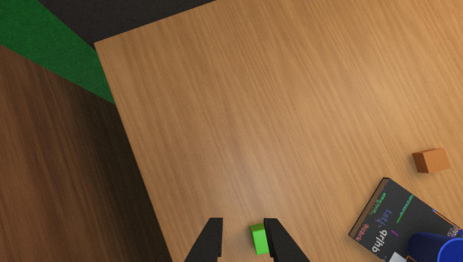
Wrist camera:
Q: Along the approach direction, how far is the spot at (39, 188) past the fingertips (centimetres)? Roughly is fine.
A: around 21 cm
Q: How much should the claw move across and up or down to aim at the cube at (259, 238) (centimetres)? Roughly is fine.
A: 4 cm to the right and 21 cm down
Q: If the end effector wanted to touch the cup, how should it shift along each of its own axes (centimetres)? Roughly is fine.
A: 33 cm to the right, 20 cm down and 18 cm forward
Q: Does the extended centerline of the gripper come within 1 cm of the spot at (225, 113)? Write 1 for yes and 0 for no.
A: 0
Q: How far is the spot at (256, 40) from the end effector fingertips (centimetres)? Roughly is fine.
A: around 44 cm
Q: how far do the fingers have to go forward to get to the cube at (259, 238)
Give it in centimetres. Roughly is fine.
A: around 21 cm
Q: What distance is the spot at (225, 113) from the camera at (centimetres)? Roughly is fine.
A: around 49 cm
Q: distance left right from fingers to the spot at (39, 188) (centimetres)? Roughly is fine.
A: 33 cm to the left
